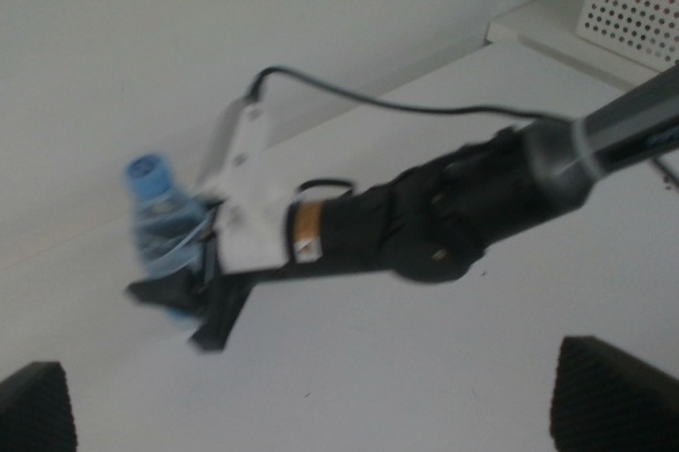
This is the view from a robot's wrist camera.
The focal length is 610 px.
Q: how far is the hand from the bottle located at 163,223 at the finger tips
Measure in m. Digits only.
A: 0.35
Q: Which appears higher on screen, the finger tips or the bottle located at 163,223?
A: the bottle located at 163,223
